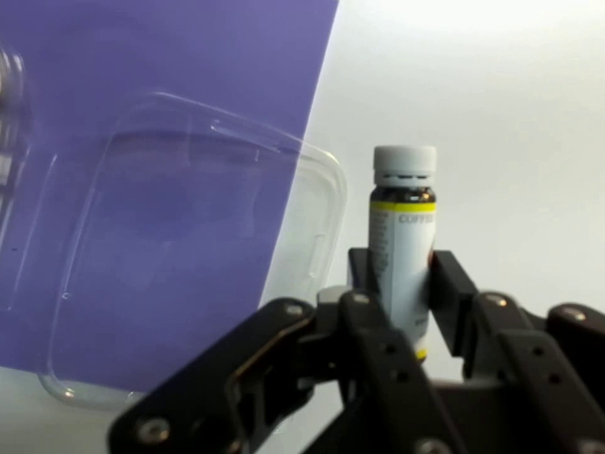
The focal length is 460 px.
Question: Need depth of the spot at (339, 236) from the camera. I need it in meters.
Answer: Approximately 0.288 m

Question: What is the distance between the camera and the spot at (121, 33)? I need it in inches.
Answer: Approximately 10.3 in

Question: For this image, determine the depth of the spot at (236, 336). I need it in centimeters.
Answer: Approximately 10.9 cm

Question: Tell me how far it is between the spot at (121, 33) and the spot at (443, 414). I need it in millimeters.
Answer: Approximately 264 mm

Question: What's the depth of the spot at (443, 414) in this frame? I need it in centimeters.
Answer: Approximately 7.6 cm

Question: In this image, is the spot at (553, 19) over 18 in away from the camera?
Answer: No

